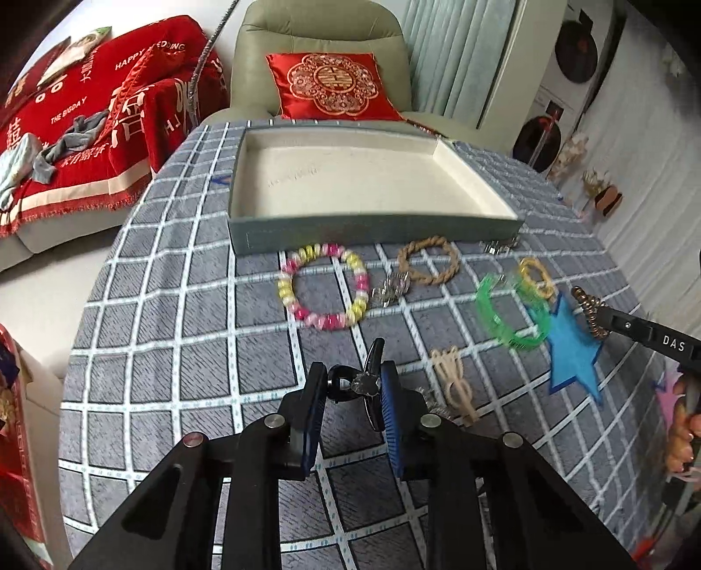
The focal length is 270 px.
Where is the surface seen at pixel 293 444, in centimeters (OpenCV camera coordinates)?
(-1.8, 4.3, 7.1)

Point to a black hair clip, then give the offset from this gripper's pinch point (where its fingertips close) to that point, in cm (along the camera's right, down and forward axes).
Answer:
[364,386], offset (0.5, 0.5, -1.2)

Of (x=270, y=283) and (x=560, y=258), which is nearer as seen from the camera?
(x=270, y=283)

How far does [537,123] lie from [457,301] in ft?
5.635

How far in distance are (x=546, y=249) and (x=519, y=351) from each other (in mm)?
194

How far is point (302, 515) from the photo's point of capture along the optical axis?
10.2 centimetres

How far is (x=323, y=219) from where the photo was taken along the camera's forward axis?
0.185 m

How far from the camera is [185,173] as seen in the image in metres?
0.256

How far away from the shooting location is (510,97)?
78.5cm

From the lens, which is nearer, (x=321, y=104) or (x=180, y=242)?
(x=180, y=242)

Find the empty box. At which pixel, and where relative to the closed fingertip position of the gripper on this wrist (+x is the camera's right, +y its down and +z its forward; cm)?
(373, 228), offset (1.5, -9.0, 7.4)

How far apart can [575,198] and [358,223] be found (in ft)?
7.666

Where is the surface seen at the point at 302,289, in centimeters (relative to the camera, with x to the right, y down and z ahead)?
(-3.5, -0.7, 18.4)

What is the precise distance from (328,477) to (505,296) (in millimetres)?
203

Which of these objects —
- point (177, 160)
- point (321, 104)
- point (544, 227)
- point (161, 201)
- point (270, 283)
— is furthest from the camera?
point (321, 104)

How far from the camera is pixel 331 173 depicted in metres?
0.280

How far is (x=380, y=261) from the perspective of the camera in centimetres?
21.3

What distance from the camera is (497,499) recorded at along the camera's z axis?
5.0cm

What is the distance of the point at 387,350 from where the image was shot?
0.166m
